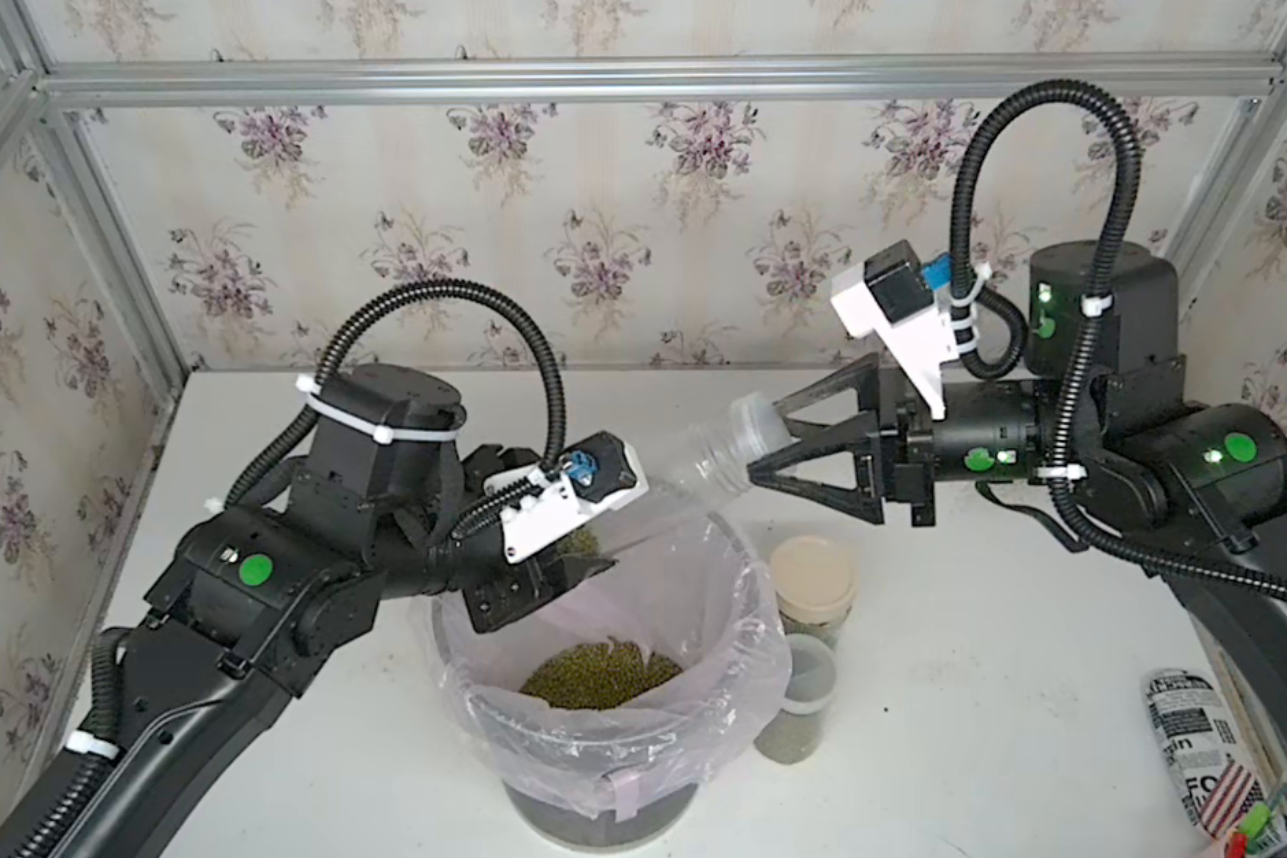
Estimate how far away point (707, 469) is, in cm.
59.2
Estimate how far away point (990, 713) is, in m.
0.950
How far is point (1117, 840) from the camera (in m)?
0.877
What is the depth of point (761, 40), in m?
0.972
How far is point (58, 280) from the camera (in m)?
1.052
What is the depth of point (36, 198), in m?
0.995
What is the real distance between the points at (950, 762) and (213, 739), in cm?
66.6
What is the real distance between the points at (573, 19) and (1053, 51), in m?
0.473
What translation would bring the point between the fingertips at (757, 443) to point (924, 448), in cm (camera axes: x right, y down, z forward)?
7.8, 0.5, -7.8
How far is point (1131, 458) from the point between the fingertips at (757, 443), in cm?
20.7
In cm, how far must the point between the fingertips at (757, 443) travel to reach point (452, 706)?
26.9
